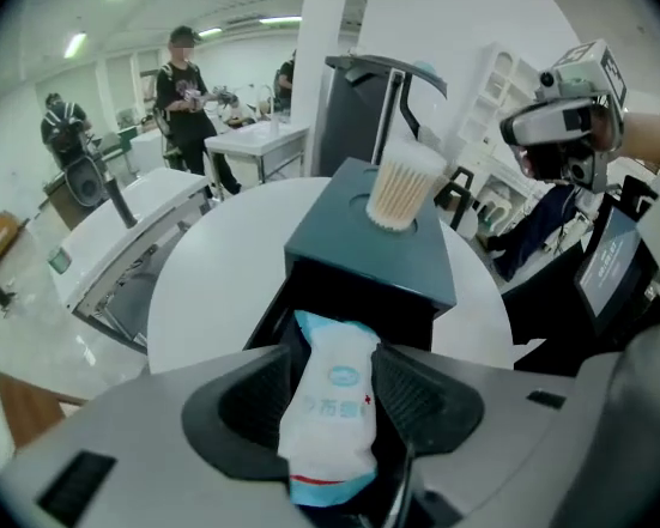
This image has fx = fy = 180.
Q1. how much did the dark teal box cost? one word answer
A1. unknown

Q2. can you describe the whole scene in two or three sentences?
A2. a gripper with black jaws is around a white and light blue packet by a dark teal box with an open drawer, and a container of cotton swabs sits on top of the box. the box is on a round white table in a bright room with other white tables and shelves. a few people are in the background, including one dressed in black.

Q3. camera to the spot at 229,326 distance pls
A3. 17.9 cm

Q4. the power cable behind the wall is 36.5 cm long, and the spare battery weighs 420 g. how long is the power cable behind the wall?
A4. the power cable is 36.5 cm long.

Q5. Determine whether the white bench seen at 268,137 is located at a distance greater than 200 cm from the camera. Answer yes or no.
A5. no

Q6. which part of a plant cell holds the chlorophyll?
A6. the chloroplasts

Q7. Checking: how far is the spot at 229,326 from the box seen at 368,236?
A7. 17.6 cm

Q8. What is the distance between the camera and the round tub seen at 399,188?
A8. 15.3 cm

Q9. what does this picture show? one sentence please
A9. a gripper is holding a white and blue packet at the open drawer of a dark box on a round white table, with people standing in a bright room behind.

